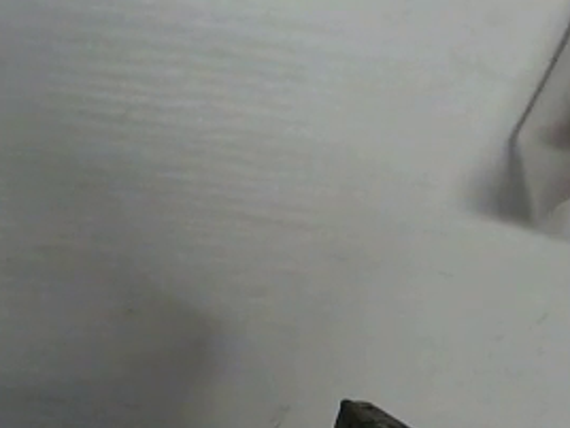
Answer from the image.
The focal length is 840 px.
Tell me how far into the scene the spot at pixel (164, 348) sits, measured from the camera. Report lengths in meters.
Depth: 0.190 meters.

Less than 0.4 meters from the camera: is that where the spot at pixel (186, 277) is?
yes

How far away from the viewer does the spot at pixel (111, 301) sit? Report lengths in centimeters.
18.2 centimeters, roughly.

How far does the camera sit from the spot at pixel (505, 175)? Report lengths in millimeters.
Depth: 200 millimeters.

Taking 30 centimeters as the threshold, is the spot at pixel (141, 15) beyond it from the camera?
no

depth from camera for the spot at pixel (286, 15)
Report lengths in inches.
About 6.8 inches.

